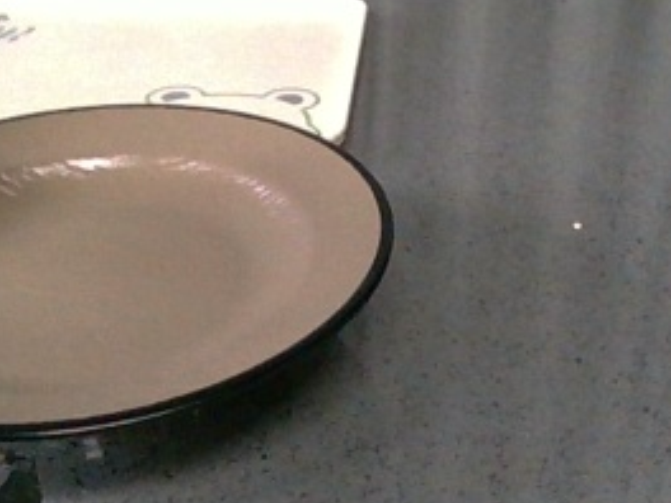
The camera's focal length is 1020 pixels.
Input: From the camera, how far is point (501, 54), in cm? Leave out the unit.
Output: 68.1
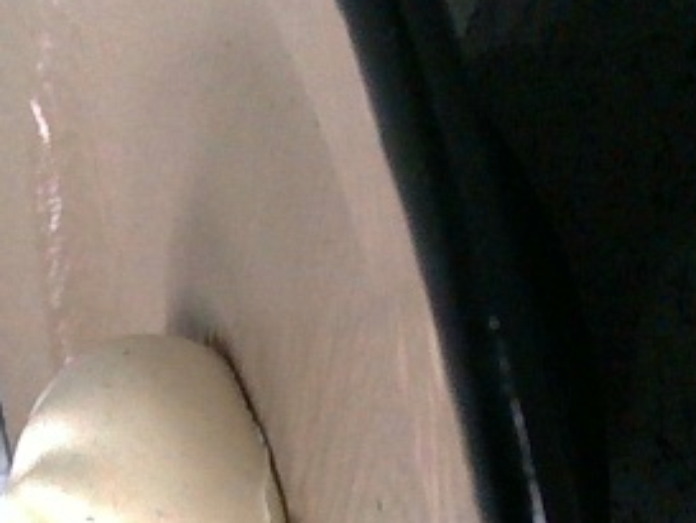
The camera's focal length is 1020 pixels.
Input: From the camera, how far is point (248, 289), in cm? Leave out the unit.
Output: 15.2
